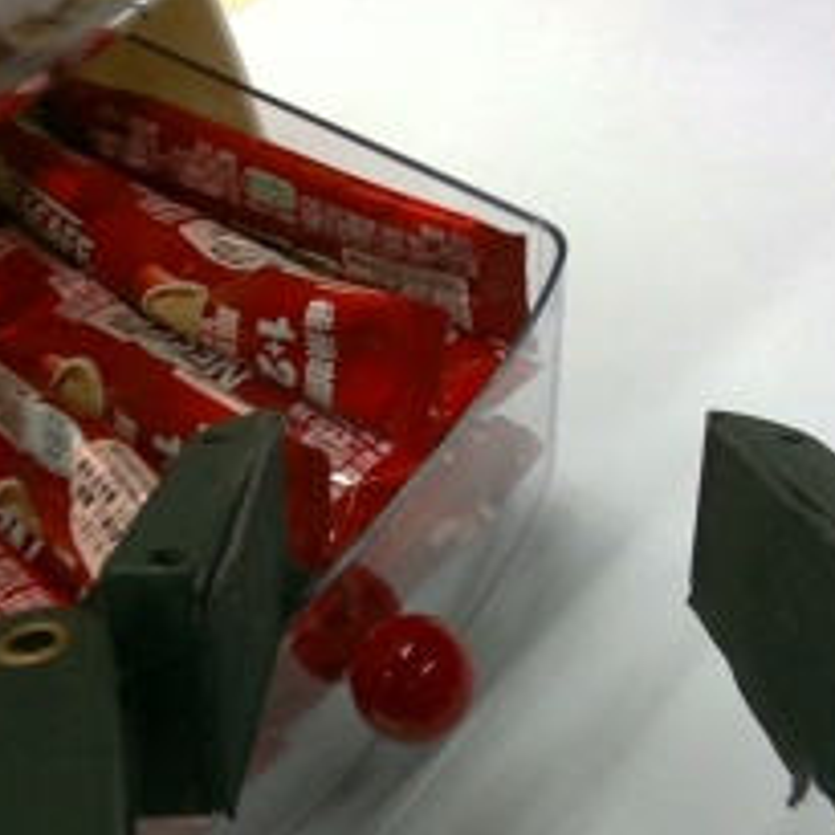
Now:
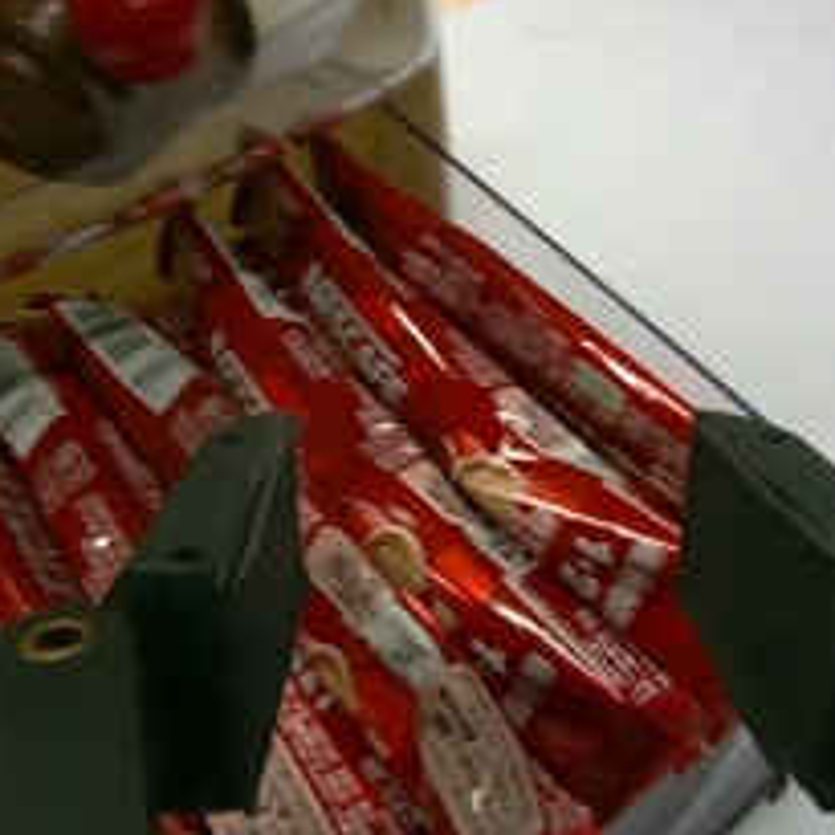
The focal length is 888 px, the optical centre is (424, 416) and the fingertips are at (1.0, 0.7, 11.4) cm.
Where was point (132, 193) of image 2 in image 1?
out of view
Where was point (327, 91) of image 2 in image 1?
[73, 28]
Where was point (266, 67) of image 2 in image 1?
out of view
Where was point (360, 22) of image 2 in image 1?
out of view
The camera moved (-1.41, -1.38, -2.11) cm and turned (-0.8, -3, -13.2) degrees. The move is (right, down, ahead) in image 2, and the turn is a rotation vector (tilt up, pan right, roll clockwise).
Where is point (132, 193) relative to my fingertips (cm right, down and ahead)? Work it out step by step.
In image 1: out of view, so can't triangulate
Estimated depth ≈ 14.7 cm
Right of the camera = (x - centre x) × depth / focal length = (132 - 424) × 14.7 / 888 = -4.8 cm
Down from the camera = (y - centre y) × depth / focal length = (193 - 416) × 14.7 / 888 = -3.7 cm
Offset = (right, down, depth) - fingertips = (-4.8, -3.7, 14.7) - (1.0, 0.7, 11.4) = (-5.8, -4.4, 3.3) cm
Between the fingers? no
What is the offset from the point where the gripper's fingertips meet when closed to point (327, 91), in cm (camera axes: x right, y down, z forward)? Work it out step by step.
In image 1: (73, 28)
Lens distortion: small
With the camera's turn undone = (73, 28) rotated by (0.8, 3, 13.2) degrees = (221, -44)
Disparity in y = -44 - 91 = -135 px
Pixels from centre = -44 - 416 = -460 px
Depth = (focal length × move down - pixels from centre × move ahead) / disparity = (888 × (-1.38) - (-460) × (-2.11)) / (-135) = (-1225.44 - 970.6) / (-135) = -2196.04 / (-135) = 16.3 cm
Right of the camera = (x - centre x) × depth / focal length = (327 - 424) × 16.3 / 888 = -1.8 cm
Down from the camera = (y - centre y) × depth / focal length = (91 - 416) × 16.3 / 888 = -6.0 cm
Offset = (right, down, depth) - fingertips = (-1.8, -6.0, 16.3) - (1.0, 0.7, 11.4) = (-2.8, -6.7, 4.9) cm
Between the fingers? no
